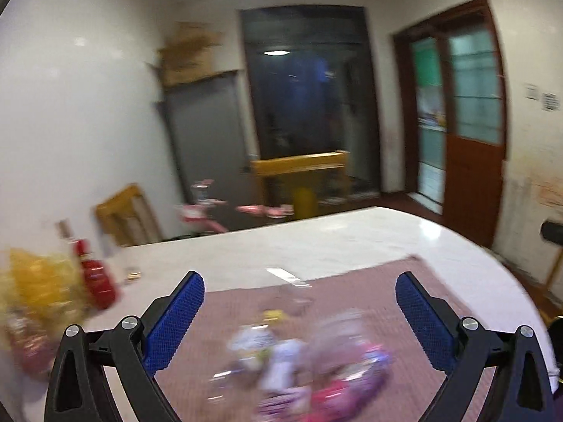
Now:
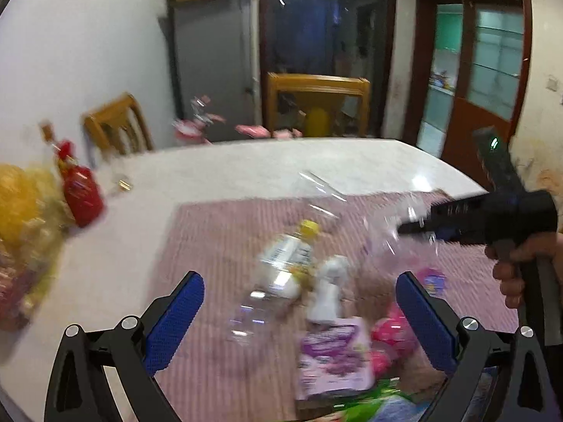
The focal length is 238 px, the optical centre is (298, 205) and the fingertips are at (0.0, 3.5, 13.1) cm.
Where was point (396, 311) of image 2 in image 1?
[333, 383]
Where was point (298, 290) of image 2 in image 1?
[260, 365]
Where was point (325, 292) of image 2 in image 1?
[277, 368]
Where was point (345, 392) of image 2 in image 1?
out of view
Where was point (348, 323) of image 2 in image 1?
[294, 391]
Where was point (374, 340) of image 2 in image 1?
[311, 405]
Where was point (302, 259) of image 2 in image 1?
[263, 343]
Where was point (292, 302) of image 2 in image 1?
[259, 374]
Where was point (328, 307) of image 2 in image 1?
[278, 380]
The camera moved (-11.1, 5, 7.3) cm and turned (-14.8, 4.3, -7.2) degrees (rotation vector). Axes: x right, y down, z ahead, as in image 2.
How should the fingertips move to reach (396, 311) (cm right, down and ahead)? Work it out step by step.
Match in image 1: (333, 383)
Lens distortion: too large to triangulate
Depth ≈ 22.8 cm
Right of the camera ≈ 10.9 cm
Down from the camera ≈ 11.8 cm
From the fingertips = (right, down, depth) − fingertips = (10.9, 11.8, 22.8) − (0.0, 3.5, 13.1) = (10.9, 8.3, 9.7) cm
Is that point where the fingertips would close? no
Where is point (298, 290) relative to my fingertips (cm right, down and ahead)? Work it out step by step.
Match in image 1: (260, 365)
Lens distortion: too large to triangulate
Depth ≈ 27.2 cm
Right of the camera ≈ 0.0 cm
Down from the camera ≈ 10.1 cm
From the fingertips = (right, down, depth) − fingertips = (0.0, 10.1, 27.2) − (0.0, 3.5, 13.1) = (0.0, 6.6, 14.1) cm
Is that point where the fingertips would close? no
